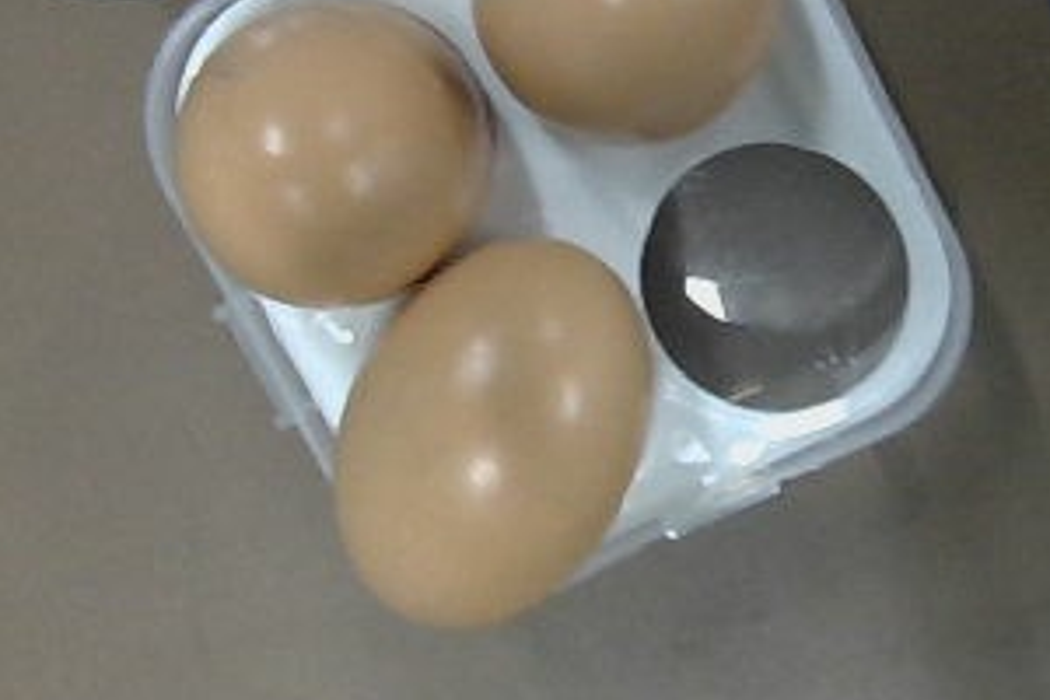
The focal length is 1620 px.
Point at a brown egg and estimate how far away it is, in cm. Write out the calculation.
Pixel: (498, 404)
Endpoints: (403, 613), (583, 253)
Apparent span = sqrt((583 - 403)^2 + (613 - 253)^2) = 402 px
Real span ≈ 5.5 cm
Distance from the camera = focal length * real span / apparent span = 1620 * 5.5 / 402 = 22.2 cm
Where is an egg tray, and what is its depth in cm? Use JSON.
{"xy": [561, 183], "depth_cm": 23.9}
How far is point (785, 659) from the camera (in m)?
0.280
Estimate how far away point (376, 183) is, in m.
0.211
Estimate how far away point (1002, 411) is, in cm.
27.1
